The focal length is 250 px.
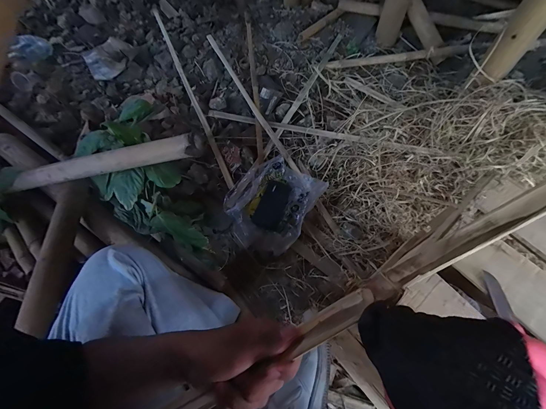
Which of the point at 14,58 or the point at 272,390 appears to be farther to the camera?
the point at 14,58

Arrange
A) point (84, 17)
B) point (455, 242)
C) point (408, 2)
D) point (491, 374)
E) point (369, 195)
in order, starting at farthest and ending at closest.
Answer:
point (84, 17), point (408, 2), point (369, 195), point (455, 242), point (491, 374)

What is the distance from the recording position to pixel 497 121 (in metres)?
0.751

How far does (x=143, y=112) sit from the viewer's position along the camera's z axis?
688 mm

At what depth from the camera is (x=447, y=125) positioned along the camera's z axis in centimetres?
81.9

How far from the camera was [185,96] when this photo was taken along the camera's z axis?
41.36 inches

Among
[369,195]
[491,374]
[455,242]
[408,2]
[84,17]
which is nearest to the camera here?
[491,374]

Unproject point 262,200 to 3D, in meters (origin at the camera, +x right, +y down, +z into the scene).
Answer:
(-0.034, -0.013, 0.817)

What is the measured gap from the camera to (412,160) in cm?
81.1

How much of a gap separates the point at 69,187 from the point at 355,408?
37.18 inches

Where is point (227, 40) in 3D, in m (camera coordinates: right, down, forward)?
(-0.204, -0.745, 1.145)

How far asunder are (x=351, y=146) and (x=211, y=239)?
56.6cm

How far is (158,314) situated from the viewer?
0.467 meters

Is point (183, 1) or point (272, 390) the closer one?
point (272, 390)

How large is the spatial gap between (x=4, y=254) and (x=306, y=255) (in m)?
0.880

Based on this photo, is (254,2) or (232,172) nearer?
(232,172)

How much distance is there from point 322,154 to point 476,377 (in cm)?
81.0

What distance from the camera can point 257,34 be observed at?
1141mm

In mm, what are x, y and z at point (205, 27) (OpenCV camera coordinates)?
(-324, -845, 1203)

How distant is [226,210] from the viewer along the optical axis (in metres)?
0.748

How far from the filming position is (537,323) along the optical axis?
313 millimetres

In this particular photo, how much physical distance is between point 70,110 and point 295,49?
0.955 m

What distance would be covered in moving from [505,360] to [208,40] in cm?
133.2
